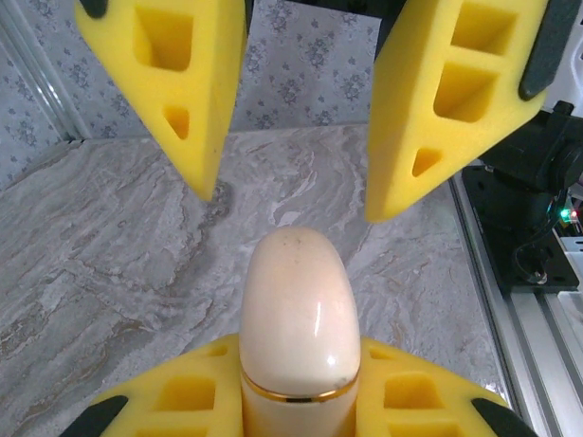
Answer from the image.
(1) i need the depth for the spot at pixel x=101, y=256
Solution: 473 mm
(2) What is the depth value of the smooth cream charging case seen at x=298, y=316?
Solution: 62 mm
(3) What's the distance from my viewpoint to the spot at pixel x=235, y=45?
Solution: 94 mm
(4) the camera and the spot at pixel x=517, y=369 more than 200 mm apart? Write 1 for yes and 0 for no.
Solution: 1
(5) Order the spot at pixel x=476, y=358 and the spot at pixel x=19, y=282 by distance to the camera: which is closest?
Solution: The spot at pixel x=476, y=358
